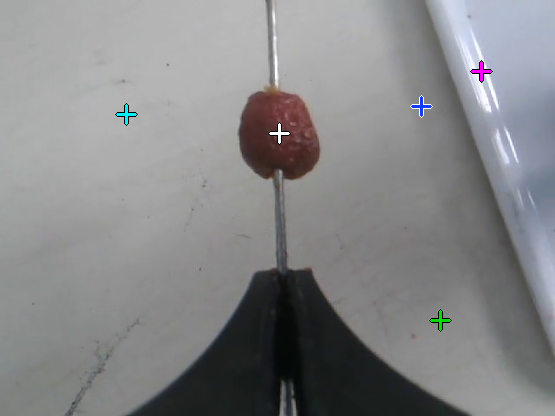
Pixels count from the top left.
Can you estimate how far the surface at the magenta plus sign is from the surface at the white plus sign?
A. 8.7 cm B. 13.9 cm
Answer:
B
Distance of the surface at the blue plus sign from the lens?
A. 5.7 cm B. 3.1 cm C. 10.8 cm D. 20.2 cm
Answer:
D
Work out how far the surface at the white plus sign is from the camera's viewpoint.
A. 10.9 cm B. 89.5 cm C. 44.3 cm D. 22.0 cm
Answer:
A
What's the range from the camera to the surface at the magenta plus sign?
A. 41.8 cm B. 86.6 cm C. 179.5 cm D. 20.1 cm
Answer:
D
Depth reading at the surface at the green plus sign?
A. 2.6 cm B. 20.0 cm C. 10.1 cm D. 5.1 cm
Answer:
B
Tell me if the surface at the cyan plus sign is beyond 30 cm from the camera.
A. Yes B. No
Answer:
B
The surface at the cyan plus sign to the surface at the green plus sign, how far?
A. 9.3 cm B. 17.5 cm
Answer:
B
